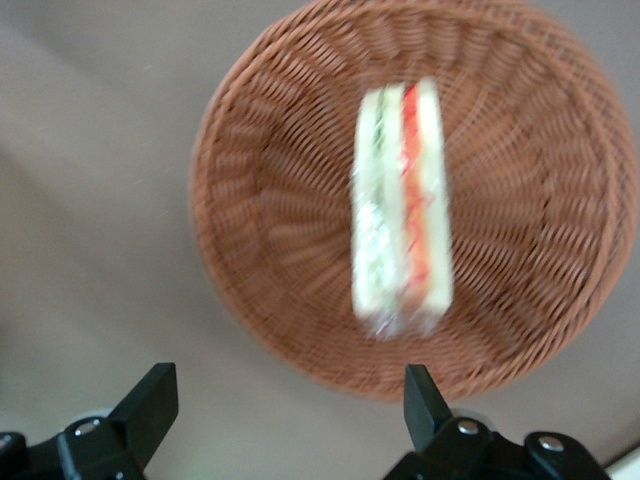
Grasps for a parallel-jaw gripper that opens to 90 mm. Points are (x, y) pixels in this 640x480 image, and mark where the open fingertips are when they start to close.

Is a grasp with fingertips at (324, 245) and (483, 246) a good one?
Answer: Yes

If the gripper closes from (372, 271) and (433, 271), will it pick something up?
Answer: No

